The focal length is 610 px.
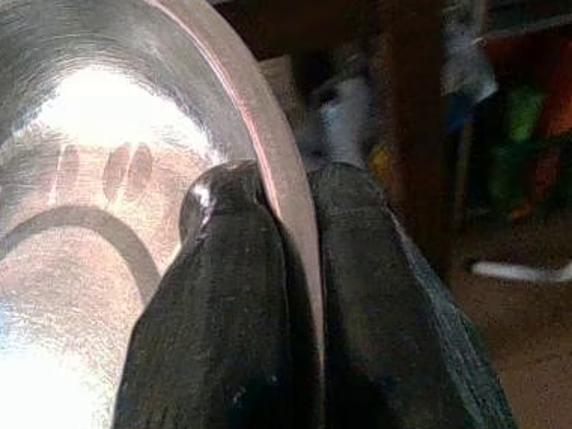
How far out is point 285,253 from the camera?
7.8 cm

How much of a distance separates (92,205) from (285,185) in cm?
8.4

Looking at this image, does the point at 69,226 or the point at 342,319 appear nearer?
the point at 342,319

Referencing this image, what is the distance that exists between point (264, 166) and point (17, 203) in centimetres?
10.6

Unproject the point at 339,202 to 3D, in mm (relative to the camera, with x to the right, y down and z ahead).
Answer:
(7, -2, 81)

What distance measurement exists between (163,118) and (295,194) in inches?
2.52

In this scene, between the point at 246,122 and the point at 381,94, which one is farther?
the point at 381,94

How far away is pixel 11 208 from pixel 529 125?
41.87 inches

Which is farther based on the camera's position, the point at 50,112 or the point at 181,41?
the point at 50,112

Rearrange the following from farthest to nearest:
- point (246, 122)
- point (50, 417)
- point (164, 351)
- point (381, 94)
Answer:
point (381, 94), point (50, 417), point (246, 122), point (164, 351)

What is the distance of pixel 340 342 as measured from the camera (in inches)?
2.57

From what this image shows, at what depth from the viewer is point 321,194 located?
0.278ft

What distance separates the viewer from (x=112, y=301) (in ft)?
0.452

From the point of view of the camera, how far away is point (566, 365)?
1013 millimetres

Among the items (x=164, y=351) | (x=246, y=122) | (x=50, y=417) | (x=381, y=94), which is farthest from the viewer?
(x=381, y=94)

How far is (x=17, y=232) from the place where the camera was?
163 mm

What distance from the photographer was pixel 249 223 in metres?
0.076

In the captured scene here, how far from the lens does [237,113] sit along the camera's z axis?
93 mm

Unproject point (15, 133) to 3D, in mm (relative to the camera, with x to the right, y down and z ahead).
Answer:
(-74, -22, 161)

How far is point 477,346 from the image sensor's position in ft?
0.216

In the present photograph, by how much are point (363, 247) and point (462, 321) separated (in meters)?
0.013

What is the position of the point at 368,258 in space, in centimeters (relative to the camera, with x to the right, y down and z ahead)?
(0.9, 0.5, 7.1)
